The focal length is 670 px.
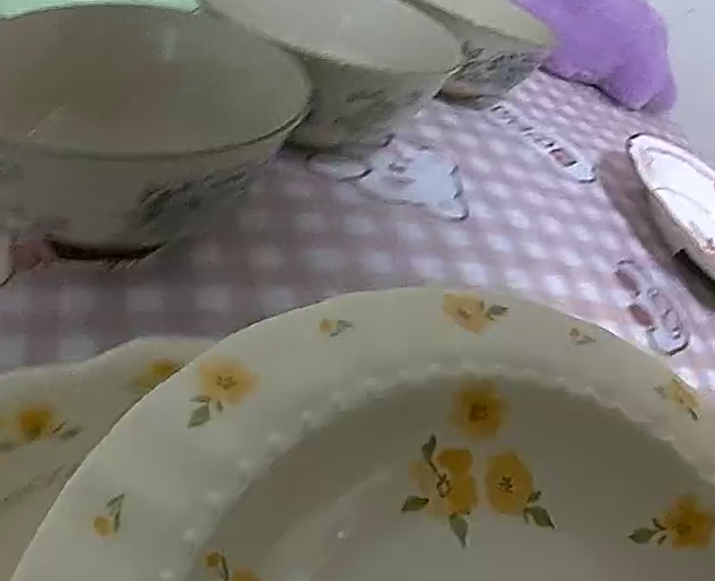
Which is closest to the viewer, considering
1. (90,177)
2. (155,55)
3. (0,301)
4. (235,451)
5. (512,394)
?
(235,451)

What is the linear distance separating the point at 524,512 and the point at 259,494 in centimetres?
6.9

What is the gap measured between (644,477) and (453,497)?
0.167 feet

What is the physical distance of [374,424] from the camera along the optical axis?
5.32 inches

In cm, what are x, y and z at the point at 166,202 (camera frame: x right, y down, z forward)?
(-5.5, -2.8, 19.5)

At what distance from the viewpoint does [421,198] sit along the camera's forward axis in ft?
1.112

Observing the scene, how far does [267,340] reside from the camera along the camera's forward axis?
0.136 metres

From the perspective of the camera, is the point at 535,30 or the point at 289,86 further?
the point at 535,30

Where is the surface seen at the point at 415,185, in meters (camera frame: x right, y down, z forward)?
(0.031, -0.055, 0.347)

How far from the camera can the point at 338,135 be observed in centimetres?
30.8

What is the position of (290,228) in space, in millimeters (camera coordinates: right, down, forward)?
(-27, -26, 288)

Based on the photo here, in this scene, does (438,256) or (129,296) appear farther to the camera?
(438,256)

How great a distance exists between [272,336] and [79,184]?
0.082m

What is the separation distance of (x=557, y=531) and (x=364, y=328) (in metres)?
0.066

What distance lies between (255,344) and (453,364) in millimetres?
44

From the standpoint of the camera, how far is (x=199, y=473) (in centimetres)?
11.0

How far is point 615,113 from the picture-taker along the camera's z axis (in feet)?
1.874

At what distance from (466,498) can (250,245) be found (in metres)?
0.157

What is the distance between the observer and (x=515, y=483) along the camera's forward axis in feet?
0.491

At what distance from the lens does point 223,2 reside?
1.011 feet

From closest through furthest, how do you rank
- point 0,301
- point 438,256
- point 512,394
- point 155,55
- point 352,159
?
point 512,394
point 0,301
point 155,55
point 438,256
point 352,159

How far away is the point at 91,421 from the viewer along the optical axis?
0.162 meters

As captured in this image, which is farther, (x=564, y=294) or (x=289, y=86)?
(x=564, y=294)
